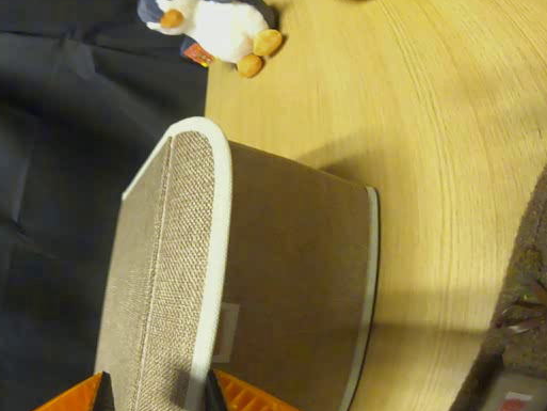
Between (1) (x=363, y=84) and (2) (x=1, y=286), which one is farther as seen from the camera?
(2) (x=1, y=286)

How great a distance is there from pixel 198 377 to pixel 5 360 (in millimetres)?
841

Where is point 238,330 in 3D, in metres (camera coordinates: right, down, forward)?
(-0.018, 0.085, 0.197)

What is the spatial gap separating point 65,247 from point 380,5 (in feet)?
2.89

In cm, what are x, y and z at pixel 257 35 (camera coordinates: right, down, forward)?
(-0.3, -29.2, 47.6)

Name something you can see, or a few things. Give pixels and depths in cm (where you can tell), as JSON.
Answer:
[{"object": "plush penguin", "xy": [209, 24], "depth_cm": 46.0}, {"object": "storage box", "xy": [300, 282], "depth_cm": 24.1}, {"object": "wooden table", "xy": [454, 122]}]

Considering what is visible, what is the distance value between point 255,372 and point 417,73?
1.069 feet

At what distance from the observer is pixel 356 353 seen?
11.19 inches

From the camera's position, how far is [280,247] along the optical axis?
9.17 inches

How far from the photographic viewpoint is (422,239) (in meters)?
0.29

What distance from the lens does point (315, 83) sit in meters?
0.43

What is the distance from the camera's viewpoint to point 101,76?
851 millimetres

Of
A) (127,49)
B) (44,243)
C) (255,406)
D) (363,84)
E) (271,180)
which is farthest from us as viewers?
(127,49)

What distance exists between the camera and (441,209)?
0.28m

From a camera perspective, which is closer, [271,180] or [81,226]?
[271,180]

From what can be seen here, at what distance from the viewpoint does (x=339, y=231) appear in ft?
0.92

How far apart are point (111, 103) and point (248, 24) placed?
616 mm

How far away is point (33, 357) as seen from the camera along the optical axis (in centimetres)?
64.1
